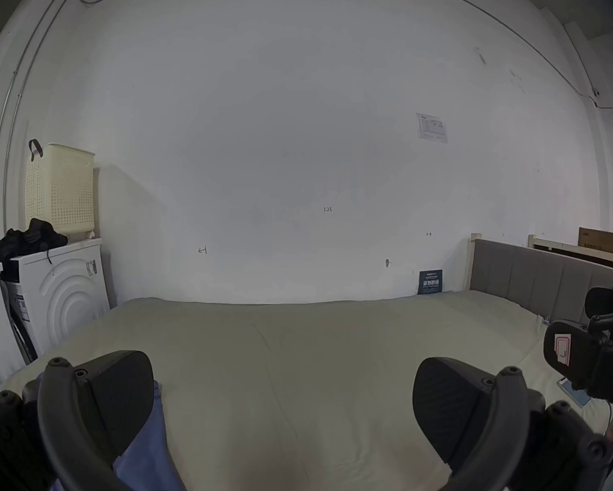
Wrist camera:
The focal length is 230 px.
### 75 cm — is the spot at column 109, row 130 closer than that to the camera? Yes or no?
no

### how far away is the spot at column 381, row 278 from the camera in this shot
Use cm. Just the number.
124.7

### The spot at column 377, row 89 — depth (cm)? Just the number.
111.0

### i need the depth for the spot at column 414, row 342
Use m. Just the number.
0.727

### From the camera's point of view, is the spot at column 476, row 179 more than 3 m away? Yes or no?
no

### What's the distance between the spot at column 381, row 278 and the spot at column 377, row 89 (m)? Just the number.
1.080

